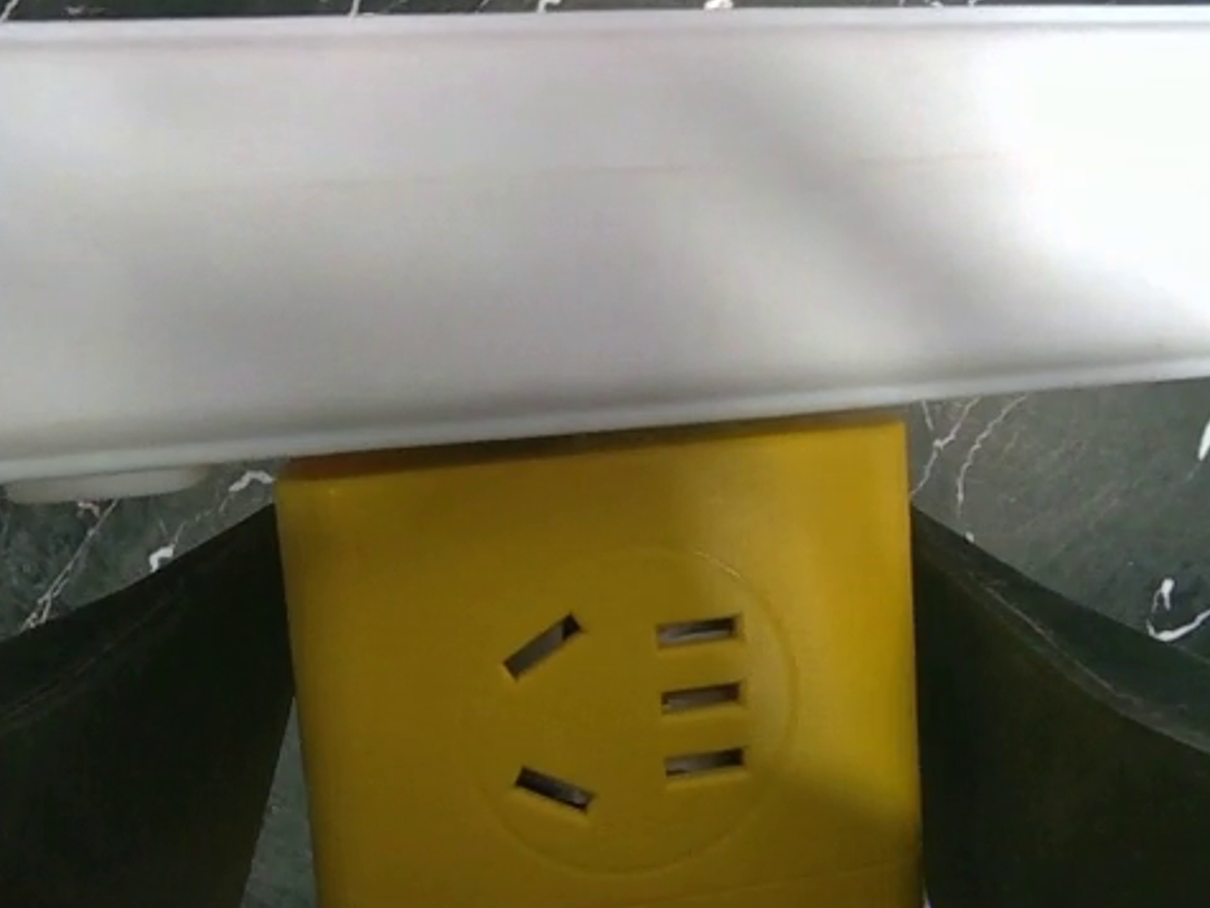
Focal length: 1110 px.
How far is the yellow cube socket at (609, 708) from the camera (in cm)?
10.0
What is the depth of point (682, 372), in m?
0.088
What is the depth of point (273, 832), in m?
0.190
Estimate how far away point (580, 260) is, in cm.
8.7
